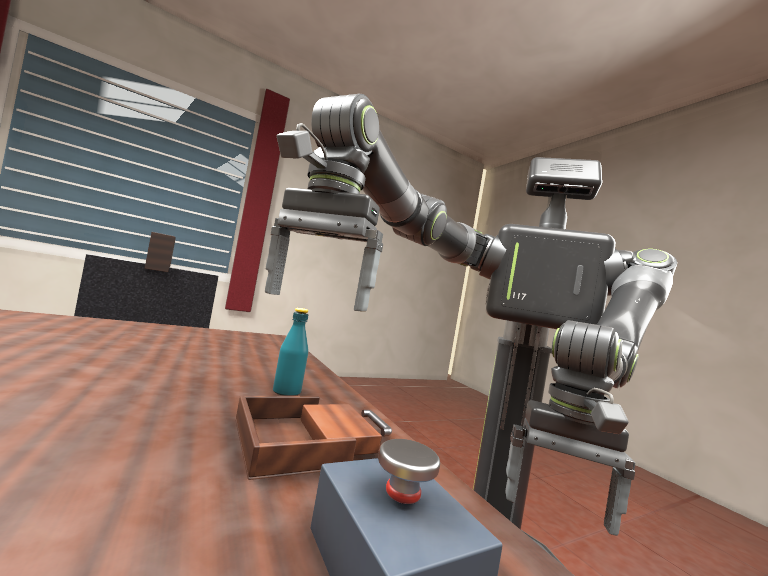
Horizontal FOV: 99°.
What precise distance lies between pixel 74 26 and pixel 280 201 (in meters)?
1.872

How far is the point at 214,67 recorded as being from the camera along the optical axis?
9.564 ft

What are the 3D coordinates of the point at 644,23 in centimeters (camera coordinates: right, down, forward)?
(165.6, -168.1, 209.7)

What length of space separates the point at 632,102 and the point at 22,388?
3.935 metres

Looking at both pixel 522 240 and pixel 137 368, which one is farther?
pixel 522 240

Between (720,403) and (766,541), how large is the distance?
781 mm

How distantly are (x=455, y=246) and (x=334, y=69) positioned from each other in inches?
120.73

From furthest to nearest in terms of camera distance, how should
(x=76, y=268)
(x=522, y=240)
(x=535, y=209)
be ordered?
(x=535, y=209) → (x=76, y=268) → (x=522, y=240)

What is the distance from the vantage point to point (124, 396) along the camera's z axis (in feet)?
1.680

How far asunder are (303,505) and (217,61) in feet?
12.096

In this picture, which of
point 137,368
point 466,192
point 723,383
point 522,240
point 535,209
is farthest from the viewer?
point 466,192

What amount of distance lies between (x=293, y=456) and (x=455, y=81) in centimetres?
336.3

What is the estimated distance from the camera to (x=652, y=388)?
8.632ft

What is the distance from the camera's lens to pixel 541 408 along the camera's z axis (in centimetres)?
43.3

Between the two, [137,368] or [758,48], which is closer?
[137,368]

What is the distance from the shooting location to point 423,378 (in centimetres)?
426.8

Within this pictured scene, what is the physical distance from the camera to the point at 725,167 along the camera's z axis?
8.096ft

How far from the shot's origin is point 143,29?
8.730 ft

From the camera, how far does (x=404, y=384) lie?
151.59 inches

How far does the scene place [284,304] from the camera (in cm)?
335.1

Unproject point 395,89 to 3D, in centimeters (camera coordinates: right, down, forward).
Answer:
(11.2, -193.5, 321.7)

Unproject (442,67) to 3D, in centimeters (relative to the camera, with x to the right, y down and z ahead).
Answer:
(49.7, -187.4, 280.5)

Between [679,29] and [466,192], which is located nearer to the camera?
[679,29]
